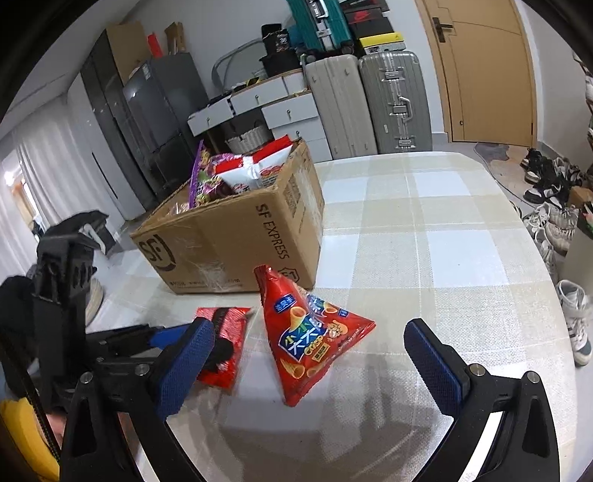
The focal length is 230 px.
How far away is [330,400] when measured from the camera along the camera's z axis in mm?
145

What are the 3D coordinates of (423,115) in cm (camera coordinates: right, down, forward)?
(81.1, -83.9, 119.1)

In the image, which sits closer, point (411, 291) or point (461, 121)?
point (411, 291)

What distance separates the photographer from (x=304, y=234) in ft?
0.750

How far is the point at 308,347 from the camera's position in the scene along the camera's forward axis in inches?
5.84

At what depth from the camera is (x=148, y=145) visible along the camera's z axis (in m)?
2.057

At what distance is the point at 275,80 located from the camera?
135.9 cm

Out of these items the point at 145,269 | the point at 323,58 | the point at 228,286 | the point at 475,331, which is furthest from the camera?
the point at 323,58

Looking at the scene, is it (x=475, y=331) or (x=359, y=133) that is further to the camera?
(x=359, y=133)

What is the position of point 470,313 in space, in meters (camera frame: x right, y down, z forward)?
(0.153, 0.062, 0.154)

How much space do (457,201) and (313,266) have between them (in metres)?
0.230

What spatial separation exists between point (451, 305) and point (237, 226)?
0.674 ft

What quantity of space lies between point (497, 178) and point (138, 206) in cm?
411.4

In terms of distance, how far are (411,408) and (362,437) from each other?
4.2 cm

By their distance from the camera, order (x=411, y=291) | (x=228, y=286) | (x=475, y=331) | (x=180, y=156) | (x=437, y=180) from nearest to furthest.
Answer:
(x=475, y=331) → (x=411, y=291) → (x=228, y=286) → (x=437, y=180) → (x=180, y=156)

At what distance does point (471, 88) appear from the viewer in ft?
4.048

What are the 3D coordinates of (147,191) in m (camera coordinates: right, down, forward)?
(-2.003, -0.688, 2.598)

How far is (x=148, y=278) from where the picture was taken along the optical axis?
37.9cm

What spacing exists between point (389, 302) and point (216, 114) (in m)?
1.964

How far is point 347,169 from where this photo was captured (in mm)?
453

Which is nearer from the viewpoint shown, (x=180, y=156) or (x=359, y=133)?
(x=359, y=133)

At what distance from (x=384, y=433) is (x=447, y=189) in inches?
13.21

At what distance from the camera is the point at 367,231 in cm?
28.7
